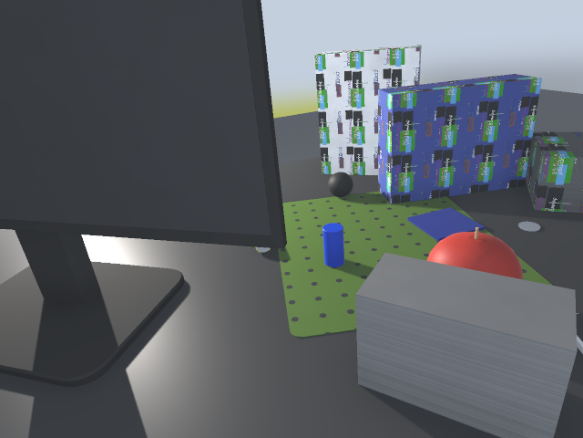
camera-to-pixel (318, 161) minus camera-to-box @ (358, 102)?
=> 14.7 cm
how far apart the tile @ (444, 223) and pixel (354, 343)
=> 24.9 cm
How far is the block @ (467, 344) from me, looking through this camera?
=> 25.0 cm
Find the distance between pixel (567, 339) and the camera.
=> 22.5 cm
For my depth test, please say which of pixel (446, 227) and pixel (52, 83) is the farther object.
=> pixel (446, 227)
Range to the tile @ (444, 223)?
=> 53.0 cm
